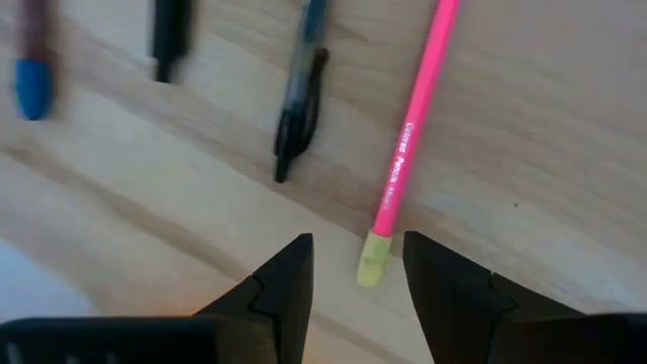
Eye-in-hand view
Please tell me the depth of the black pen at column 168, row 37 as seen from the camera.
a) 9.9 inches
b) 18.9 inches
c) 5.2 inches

c

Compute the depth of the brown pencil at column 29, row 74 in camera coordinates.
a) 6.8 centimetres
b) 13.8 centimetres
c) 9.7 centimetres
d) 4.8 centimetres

b

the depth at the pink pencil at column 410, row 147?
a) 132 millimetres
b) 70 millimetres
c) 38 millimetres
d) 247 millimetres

a

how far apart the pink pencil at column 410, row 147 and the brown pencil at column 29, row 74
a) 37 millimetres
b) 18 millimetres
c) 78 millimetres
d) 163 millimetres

d

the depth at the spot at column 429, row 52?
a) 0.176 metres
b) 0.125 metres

b

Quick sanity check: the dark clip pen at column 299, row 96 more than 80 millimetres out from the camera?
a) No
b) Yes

b

